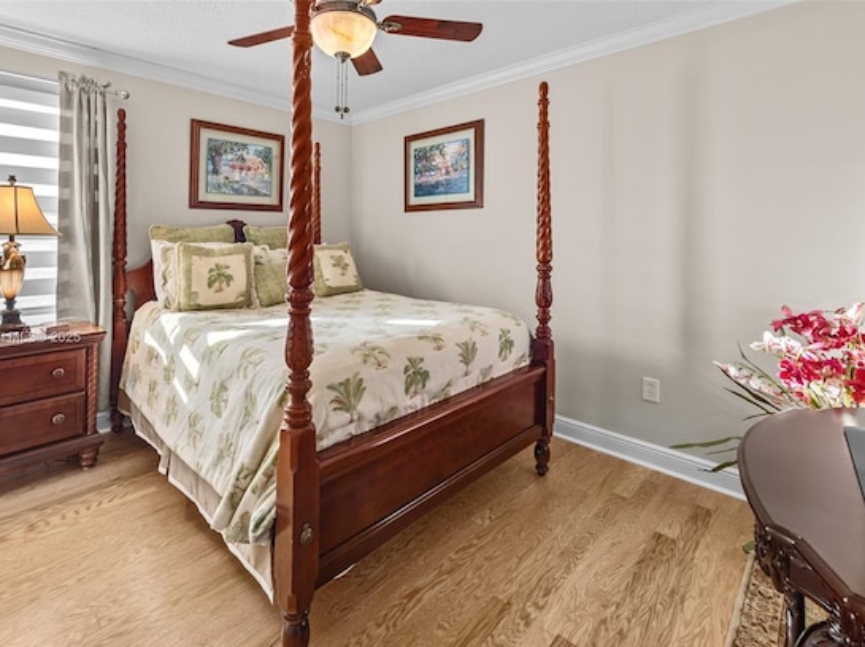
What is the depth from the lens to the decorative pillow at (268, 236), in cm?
353.6
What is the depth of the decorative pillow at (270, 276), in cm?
307.6
